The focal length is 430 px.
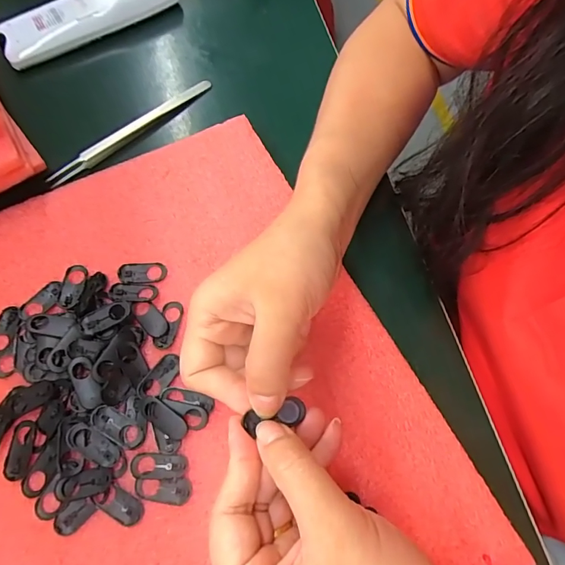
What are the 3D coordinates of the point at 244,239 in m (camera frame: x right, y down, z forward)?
(-0.027, -0.030, 0.300)

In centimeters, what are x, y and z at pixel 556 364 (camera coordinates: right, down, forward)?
(12.9, 3.9, 20.0)

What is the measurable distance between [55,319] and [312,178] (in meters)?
0.181

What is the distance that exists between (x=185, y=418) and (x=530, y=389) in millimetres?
188

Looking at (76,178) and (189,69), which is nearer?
(76,178)

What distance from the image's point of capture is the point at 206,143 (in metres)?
0.331

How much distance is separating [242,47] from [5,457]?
369mm

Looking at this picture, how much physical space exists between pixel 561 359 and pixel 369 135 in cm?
16.1

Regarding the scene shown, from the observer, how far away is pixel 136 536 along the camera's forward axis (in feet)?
0.753

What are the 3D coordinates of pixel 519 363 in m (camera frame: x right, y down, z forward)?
(0.125, 0.043, 0.224)

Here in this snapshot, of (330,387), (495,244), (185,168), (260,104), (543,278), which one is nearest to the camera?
(543,278)

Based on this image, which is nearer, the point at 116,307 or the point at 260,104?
the point at 116,307

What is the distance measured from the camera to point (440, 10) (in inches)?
10.60

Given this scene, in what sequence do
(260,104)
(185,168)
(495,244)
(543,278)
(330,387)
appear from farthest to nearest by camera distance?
(260,104) → (185,168) → (330,387) → (495,244) → (543,278)

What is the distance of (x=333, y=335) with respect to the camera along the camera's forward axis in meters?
0.273

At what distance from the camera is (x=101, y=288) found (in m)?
0.282

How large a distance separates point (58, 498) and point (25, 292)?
13.0 centimetres

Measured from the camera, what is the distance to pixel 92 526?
0.231 meters

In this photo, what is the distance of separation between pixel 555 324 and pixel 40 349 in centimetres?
27.9

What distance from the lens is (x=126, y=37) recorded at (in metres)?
0.397

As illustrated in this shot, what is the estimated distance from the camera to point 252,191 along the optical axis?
31.5 cm

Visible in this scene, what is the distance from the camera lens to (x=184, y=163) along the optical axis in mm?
325

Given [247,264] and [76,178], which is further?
[76,178]
